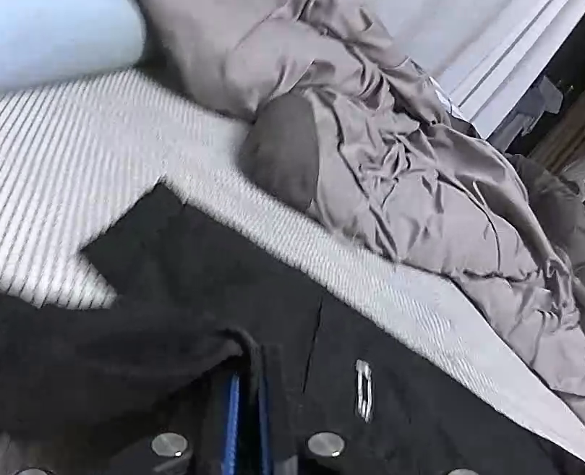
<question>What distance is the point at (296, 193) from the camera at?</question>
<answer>0.50 m</answer>
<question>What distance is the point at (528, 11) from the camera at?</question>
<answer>1.50 m</answer>
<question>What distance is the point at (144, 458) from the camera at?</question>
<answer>0.07 m</answer>
